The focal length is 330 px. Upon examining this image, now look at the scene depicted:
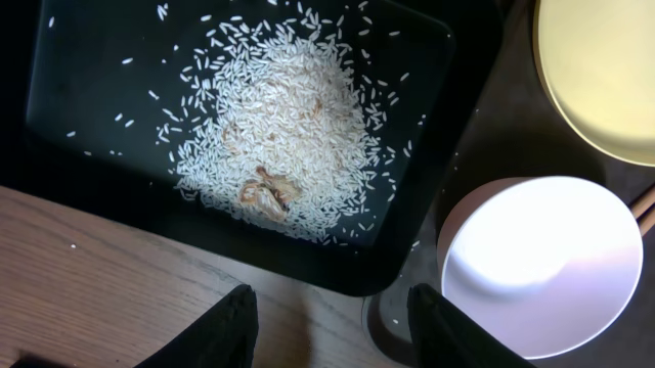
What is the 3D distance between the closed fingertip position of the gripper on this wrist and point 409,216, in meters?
0.130

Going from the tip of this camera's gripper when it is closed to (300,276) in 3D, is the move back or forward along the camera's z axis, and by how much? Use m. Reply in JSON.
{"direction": "forward", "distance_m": 0.110}

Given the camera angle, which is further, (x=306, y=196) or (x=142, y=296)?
(x=142, y=296)

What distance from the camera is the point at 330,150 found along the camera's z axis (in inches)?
8.55

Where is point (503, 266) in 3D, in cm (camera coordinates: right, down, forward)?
(12.9, 6.1, 24.6)

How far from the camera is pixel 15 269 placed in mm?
245

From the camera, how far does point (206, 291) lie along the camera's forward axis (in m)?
0.253

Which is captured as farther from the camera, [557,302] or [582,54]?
[557,302]

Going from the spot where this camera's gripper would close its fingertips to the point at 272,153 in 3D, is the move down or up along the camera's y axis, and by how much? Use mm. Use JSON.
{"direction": "up", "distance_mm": 54}

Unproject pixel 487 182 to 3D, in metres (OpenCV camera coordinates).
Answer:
(0.110, -0.002, 0.231)

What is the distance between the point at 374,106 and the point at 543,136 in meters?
0.118

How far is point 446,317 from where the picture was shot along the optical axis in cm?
7.1

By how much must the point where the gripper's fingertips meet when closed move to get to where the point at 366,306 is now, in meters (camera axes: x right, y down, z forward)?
(0.028, 0.055, 0.146)

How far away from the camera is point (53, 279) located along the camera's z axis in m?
0.248

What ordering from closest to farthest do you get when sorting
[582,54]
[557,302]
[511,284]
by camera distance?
[582,54] < [557,302] < [511,284]

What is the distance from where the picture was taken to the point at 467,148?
0.225 metres

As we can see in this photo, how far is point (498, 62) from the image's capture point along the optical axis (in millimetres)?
211

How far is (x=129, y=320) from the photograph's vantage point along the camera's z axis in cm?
25.8

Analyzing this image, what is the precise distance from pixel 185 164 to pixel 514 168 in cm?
22.5

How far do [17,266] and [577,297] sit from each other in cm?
40.0

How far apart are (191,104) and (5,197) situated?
152 mm

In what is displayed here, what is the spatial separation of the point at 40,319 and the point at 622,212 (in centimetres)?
40.8

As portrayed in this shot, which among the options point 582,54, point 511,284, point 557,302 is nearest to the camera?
point 582,54

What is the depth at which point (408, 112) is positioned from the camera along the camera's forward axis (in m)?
0.219

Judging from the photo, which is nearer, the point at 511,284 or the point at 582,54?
the point at 582,54

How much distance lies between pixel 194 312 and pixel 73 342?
0.103 m

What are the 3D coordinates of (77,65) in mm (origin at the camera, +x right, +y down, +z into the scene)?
(-161, -75, 209)
